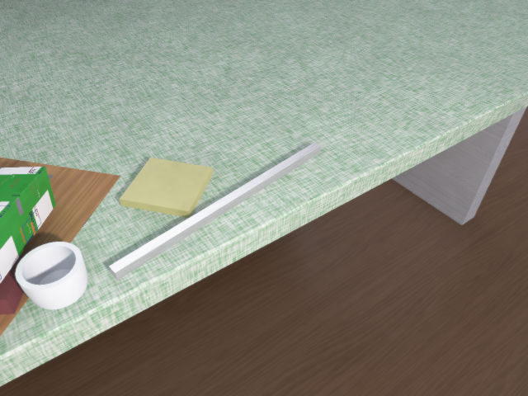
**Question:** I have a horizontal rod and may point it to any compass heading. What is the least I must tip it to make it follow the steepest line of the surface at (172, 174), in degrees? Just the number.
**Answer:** 0

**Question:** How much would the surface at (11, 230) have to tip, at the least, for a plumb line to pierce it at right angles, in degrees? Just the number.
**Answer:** 90

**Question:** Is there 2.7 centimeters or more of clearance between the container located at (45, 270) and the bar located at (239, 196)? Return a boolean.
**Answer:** False

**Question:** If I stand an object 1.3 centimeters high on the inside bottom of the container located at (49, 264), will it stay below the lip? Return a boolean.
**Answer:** True

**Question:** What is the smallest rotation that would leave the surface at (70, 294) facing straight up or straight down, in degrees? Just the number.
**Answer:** 83

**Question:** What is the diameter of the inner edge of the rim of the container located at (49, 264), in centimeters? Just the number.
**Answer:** 3.5

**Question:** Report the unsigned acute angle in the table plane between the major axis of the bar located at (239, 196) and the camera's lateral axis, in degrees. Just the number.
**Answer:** 45

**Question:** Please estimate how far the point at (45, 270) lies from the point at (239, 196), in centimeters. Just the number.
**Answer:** 16.7

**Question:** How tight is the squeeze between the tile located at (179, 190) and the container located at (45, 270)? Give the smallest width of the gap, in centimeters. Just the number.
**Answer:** 7.4

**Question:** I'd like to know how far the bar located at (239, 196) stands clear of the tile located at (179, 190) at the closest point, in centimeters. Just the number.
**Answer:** 0.8

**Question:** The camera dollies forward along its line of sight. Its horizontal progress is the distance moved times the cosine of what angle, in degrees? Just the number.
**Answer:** 41

